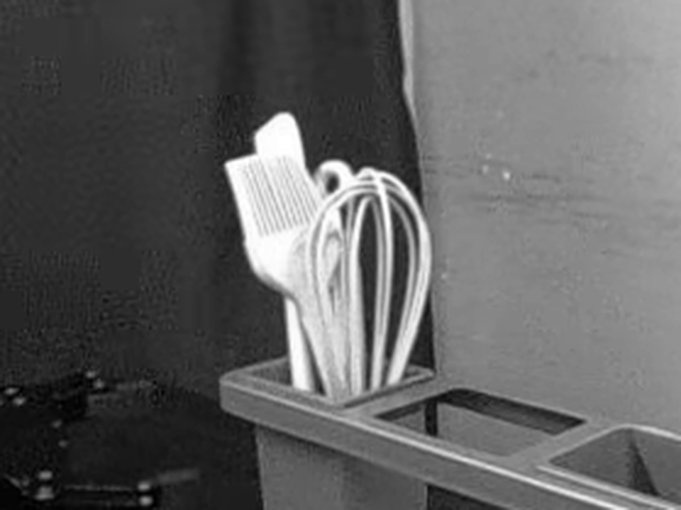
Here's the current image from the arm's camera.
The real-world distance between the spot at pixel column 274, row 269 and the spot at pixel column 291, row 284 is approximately 0.8 centimeters.
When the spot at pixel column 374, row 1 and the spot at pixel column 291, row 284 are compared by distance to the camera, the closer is the spot at pixel column 291, row 284.
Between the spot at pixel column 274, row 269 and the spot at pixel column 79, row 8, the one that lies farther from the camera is the spot at pixel column 79, row 8.
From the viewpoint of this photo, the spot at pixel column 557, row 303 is 94.3 centimeters away.
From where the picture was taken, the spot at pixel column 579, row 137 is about 89.4 centimeters away.
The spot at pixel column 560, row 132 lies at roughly 91.0 centimeters from the camera.
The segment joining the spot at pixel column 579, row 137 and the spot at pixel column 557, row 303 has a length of 16.5 centimeters.
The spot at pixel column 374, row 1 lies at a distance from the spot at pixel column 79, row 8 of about 27.7 centimeters.
